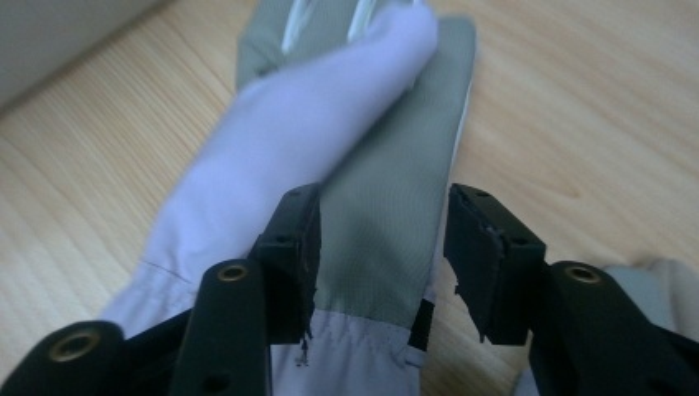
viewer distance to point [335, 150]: 4.3 inches.
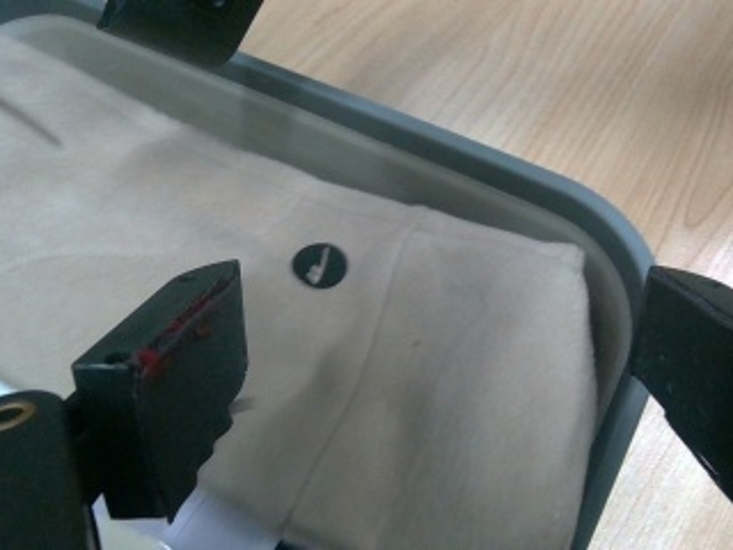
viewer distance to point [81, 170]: 4.9 inches.
